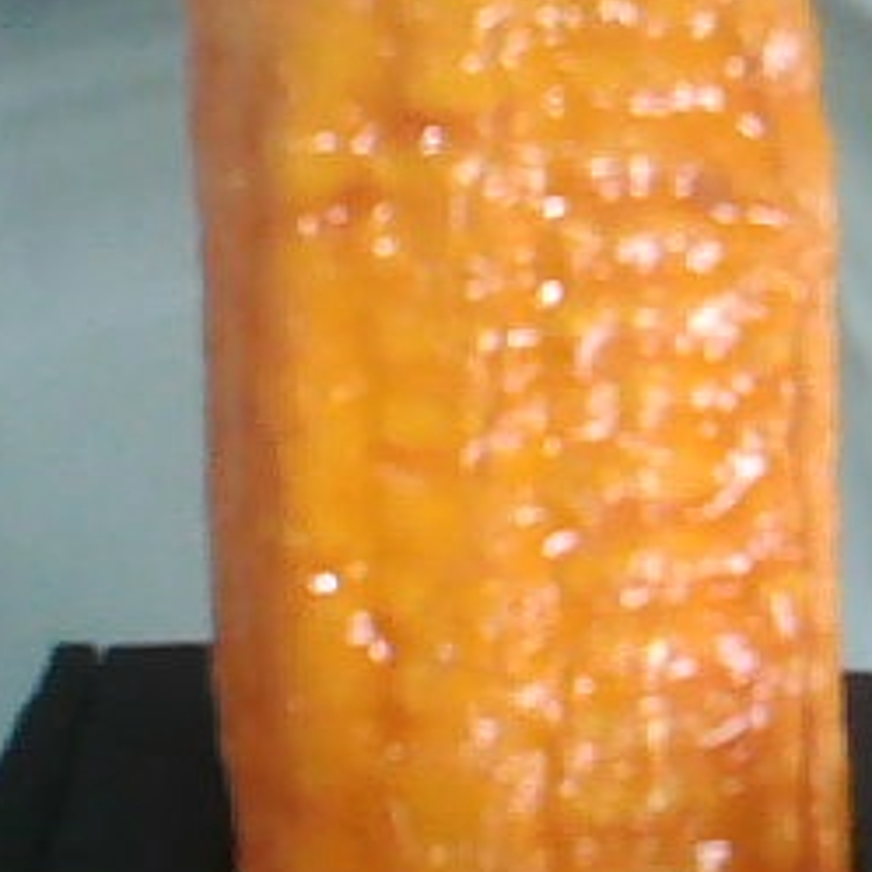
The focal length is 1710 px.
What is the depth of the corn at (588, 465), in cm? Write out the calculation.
Real span ~ 3.2 cm
Edges: (212, 482), (835, 455)
Span in pixels = sqrt((835 - 212)**2 + (482 - 455)**2) = 624 px
Depth = focal length * real span / span in pixels = 1710 * 3.2 / 624 = 8.8 cm
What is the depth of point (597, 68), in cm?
8.4
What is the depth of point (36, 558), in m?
0.17
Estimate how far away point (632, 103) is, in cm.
8.4
